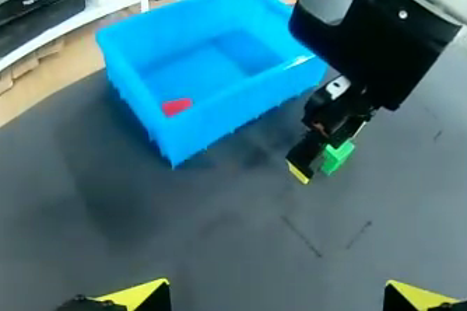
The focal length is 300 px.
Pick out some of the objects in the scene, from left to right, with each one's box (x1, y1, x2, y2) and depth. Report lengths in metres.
1. cardboard box: [32, 36, 64, 60]; 1.134 m
2. red block: [162, 98, 192, 118]; 0.260 m

